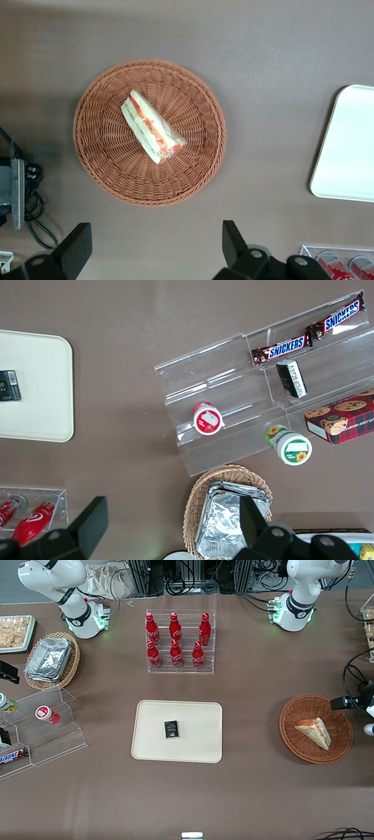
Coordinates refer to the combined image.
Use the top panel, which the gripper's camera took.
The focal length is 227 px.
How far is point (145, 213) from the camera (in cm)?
54.5
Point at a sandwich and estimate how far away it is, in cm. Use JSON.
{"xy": [153, 127], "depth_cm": 38.4}
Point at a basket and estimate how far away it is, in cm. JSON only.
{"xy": [99, 157], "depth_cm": 47.1}
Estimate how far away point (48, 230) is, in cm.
54.1
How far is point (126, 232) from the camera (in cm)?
55.9
